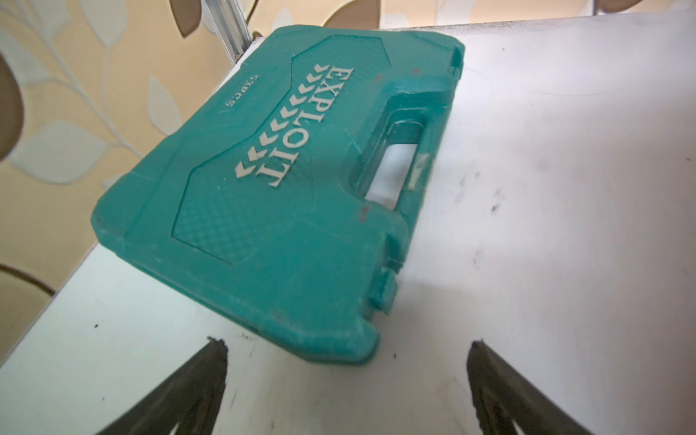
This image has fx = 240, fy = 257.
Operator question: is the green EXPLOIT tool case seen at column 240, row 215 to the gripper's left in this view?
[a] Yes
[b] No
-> a
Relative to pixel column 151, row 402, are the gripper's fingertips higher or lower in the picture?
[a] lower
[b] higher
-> b
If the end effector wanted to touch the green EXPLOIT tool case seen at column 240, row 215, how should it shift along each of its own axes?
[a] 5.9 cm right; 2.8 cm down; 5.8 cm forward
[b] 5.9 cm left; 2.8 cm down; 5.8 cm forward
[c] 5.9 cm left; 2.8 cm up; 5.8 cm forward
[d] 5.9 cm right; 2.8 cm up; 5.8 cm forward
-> c
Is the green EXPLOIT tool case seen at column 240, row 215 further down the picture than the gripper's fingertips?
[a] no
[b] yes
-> a
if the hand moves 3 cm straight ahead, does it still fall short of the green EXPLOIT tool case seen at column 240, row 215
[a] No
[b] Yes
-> b
